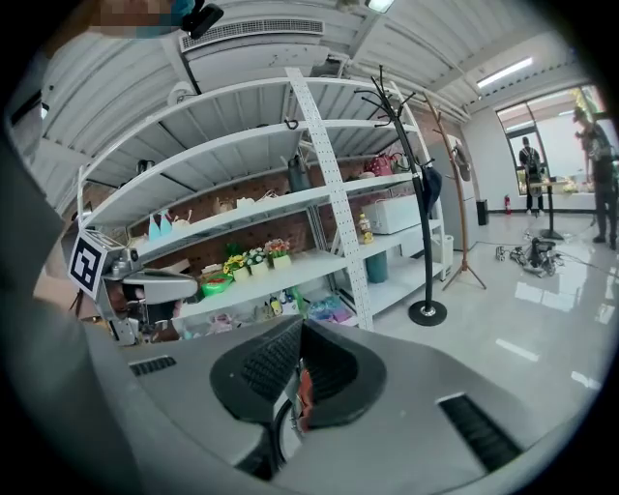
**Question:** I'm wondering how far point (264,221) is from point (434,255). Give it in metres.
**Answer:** 1.714 m

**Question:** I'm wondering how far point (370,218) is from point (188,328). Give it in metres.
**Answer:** 2.080 m

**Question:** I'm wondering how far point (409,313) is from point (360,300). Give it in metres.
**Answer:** 0.473 m

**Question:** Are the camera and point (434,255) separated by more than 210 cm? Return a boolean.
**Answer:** False

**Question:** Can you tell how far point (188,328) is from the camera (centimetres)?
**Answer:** 116.3 cm

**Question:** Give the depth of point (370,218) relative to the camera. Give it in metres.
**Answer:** 1.137 m

